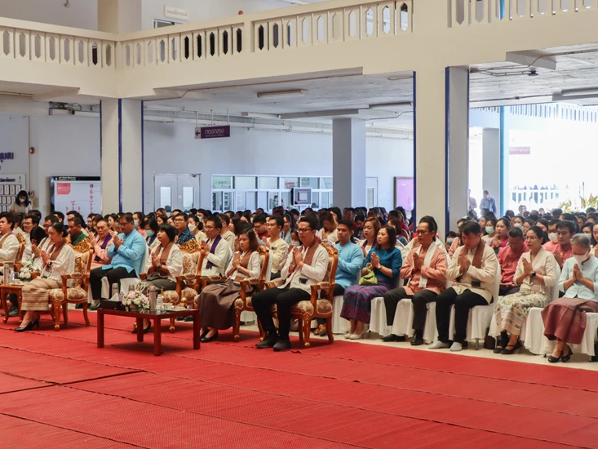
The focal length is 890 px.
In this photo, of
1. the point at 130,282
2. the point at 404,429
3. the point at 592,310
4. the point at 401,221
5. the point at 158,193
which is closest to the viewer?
the point at 404,429

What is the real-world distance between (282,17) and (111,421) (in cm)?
899

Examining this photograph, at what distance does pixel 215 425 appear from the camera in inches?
235

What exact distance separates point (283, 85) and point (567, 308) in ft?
28.9

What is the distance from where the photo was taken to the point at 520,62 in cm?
1189

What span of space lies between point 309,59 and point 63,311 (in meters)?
5.36

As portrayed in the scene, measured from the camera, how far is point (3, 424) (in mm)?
5957

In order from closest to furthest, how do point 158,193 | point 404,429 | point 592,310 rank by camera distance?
1. point 404,429
2. point 592,310
3. point 158,193

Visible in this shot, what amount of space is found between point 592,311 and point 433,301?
1.65 metres

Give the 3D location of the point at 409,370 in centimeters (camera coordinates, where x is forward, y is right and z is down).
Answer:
(788, 97, 129)

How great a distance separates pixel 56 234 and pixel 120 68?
6276mm

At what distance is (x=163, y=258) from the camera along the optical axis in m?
10.3

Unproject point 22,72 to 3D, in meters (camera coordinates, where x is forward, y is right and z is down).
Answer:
(14.30, -4.49, -2.47)

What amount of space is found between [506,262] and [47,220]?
18.9 feet

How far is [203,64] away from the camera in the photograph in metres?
14.8

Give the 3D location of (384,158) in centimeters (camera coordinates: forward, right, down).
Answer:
(2752, 265, -203)

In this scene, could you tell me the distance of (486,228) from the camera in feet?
41.5

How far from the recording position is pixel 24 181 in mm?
18454

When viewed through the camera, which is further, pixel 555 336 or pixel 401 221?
pixel 401 221

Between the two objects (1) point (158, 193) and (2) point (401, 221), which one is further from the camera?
(1) point (158, 193)

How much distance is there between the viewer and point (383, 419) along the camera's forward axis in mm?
6177

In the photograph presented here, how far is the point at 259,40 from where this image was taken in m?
14.5

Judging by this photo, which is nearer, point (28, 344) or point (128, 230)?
point (28, 344)
